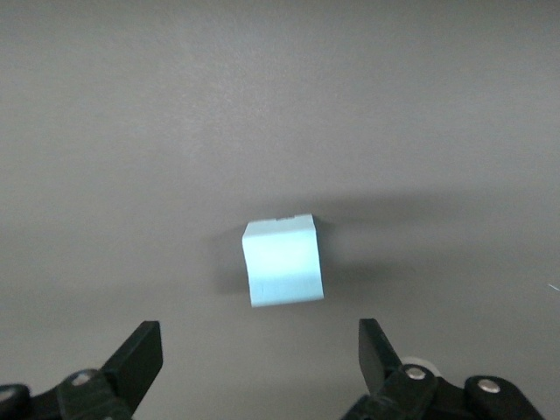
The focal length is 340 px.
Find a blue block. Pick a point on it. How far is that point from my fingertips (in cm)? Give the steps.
Where the fingertips would meet: at (261, 342), depth ≈ 16.4 cm
Blue block: at (281, 251), depth ≈ 27.4 cm
Forward = object depth - fingertip depth = 27.4 - 16.4 = 11.0 cm
Right of the fingertips ≈ 0.9 cm
Down from the fingertips ≈ -3.2 cm
Distance = √(forward² + right² + down²) = √(11.0² + 0.9² + (-3.2)²) = 11.5 cm
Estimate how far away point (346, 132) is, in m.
0.313
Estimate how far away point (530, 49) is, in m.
0.298
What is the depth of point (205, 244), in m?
0.333
